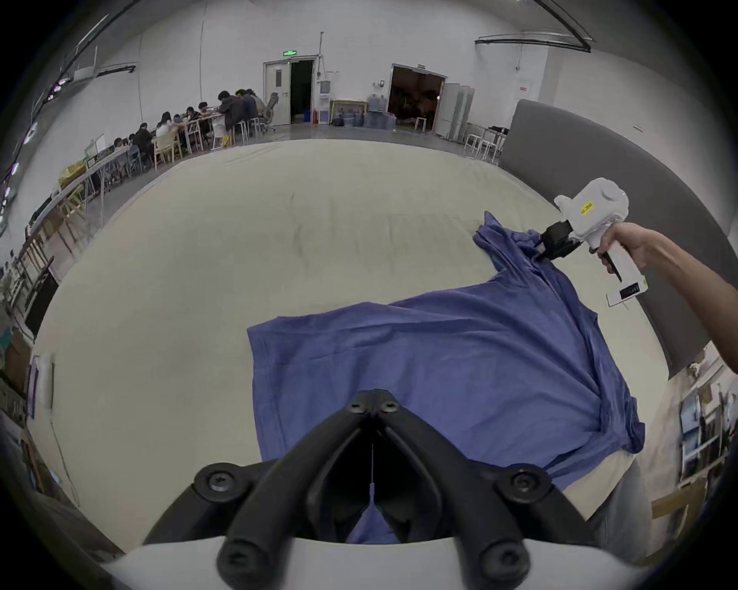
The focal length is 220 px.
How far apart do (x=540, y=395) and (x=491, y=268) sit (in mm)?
229

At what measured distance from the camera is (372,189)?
19.52 inches

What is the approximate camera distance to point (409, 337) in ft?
0.77

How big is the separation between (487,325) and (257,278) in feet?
1.01

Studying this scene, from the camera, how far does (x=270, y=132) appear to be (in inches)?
154.59

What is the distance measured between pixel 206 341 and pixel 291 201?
13.24 inches

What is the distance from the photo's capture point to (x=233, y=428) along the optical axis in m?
0.15

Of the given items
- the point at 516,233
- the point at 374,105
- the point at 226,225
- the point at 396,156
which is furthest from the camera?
the point at 374,105

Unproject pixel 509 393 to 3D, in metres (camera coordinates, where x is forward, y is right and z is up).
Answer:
(0.193, 0.154, -0.108)

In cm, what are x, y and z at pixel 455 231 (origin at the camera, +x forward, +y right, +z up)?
(41.2, 17.5, 13.2)

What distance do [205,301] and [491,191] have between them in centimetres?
87.2

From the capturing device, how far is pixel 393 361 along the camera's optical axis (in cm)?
21.4

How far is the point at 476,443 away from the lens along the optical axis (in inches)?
6.31

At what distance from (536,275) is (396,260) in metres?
0.27

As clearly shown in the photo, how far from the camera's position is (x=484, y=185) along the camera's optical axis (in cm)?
68.7

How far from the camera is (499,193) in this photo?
659 mm

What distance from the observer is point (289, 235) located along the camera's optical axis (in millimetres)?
344

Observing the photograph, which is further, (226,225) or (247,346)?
(226,225)

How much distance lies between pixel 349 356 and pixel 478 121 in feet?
27.77

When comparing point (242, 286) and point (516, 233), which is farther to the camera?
point (516, 233)

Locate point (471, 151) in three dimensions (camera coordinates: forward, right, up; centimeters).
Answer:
(433.2, 256.8, 361.0)

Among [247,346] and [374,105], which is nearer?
[247,346]

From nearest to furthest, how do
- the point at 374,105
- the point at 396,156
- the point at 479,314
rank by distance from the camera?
the point at 479,314 → the point at 396,156 → the point at 374,105
